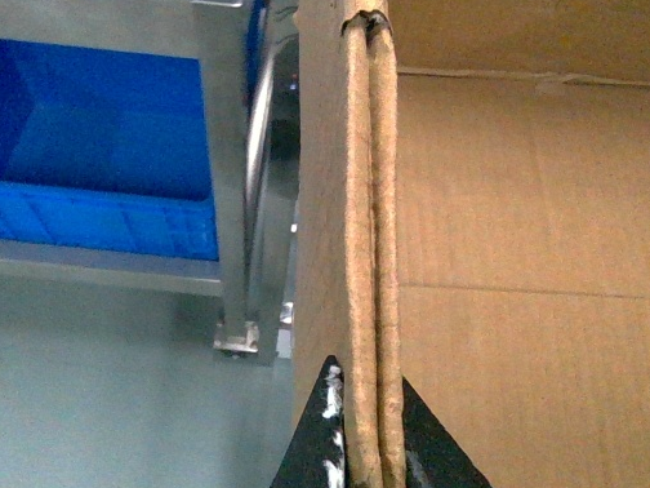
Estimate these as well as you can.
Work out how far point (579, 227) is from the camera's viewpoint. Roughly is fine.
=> I'd say 30 centimeters.
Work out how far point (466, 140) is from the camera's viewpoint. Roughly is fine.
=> I'd say 32 centimeters.
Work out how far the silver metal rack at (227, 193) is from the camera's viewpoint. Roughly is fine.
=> I'd say 61 centimeters.
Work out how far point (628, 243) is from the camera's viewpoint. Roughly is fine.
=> I'd say 30 centimeters.
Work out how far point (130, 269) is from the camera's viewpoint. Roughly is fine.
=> I'd say 80 centimeters.
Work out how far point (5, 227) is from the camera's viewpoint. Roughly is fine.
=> I'd say 78 centimeters.
